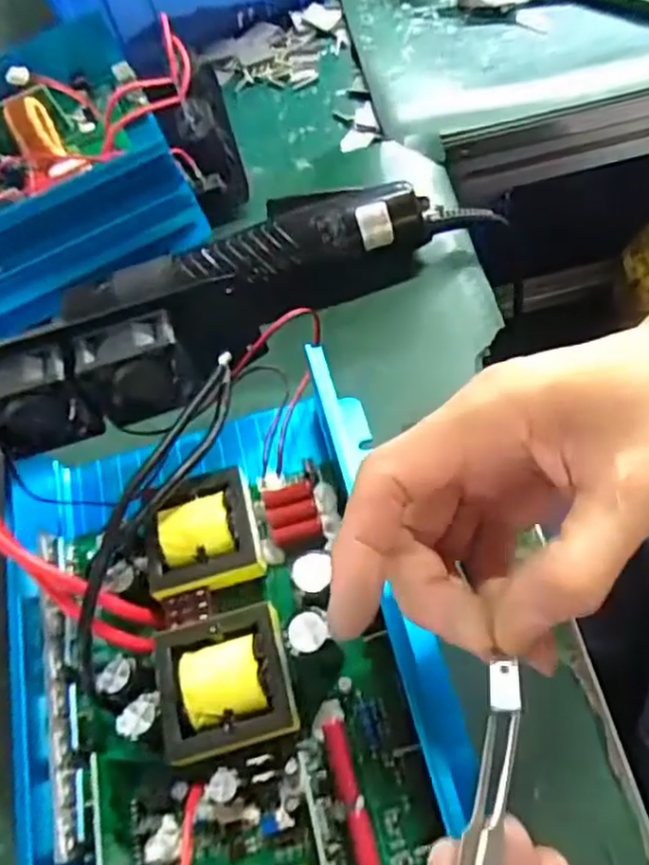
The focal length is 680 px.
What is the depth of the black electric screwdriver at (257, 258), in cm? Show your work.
Edges: (60, 305), (501, 216)
Actual span parallel to the image plane ≈ 24.2 cm
Apparent span = √((501 - 60)² + (305 - 216)²) = 450 px
Distance = focal length × actual span / apparent span = 680 × 24.2 / 450 = 36.6 cm
